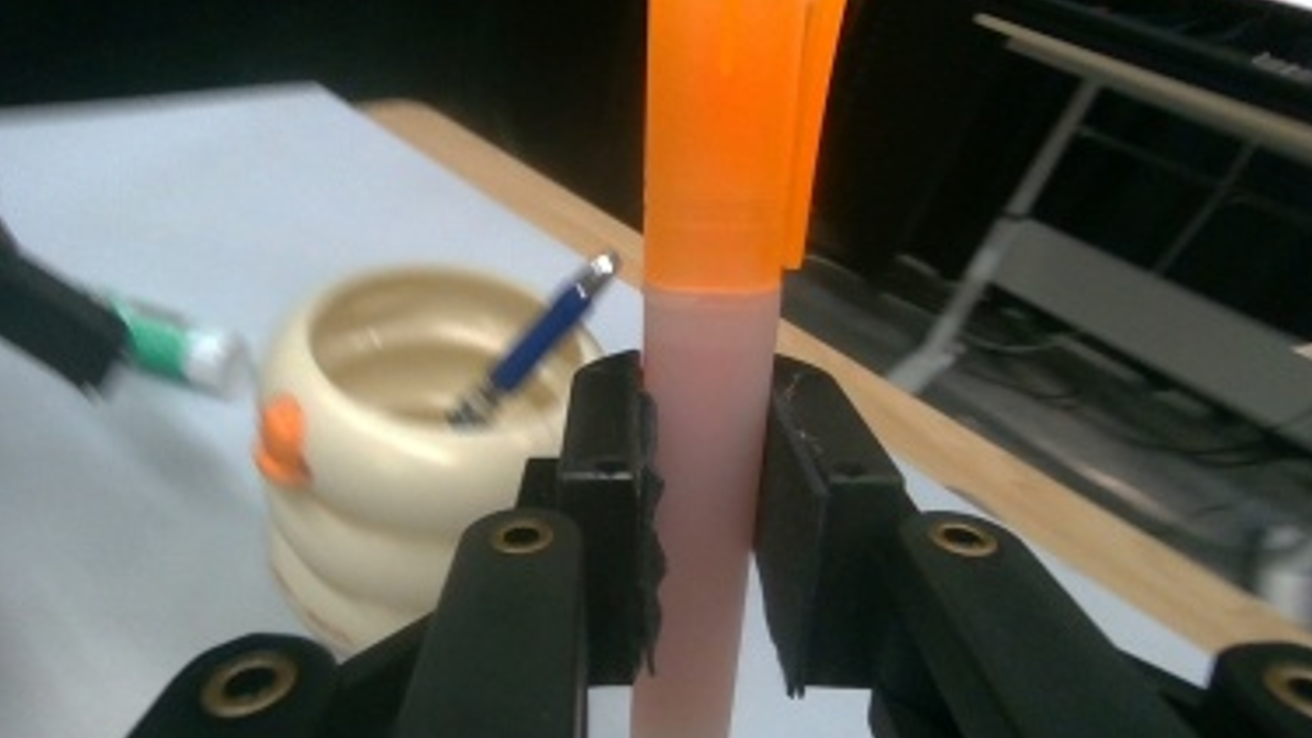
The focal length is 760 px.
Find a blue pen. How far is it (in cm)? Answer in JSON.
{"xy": [568, 306], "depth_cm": 22.7}
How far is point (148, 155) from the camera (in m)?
0.452
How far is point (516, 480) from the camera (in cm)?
19.7
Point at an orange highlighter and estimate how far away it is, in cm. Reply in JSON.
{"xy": [743, 15], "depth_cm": 7.1}
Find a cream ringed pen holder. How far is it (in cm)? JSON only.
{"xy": [383, 477], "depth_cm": 18.5}
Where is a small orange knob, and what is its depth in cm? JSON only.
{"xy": [281, 431], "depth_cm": 18.8}
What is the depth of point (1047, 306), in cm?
158.7
